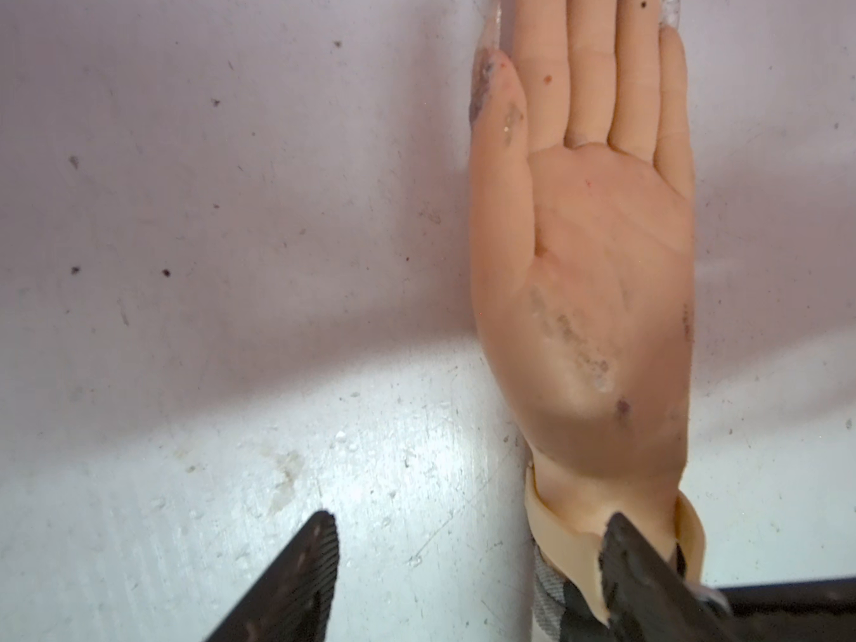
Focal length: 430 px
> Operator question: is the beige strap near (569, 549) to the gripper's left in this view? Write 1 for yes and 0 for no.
0
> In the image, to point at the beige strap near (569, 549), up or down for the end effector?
Needs to go down.
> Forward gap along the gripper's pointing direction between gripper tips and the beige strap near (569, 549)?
The beige strap near (569, 549) is 19 millimetres ahead.
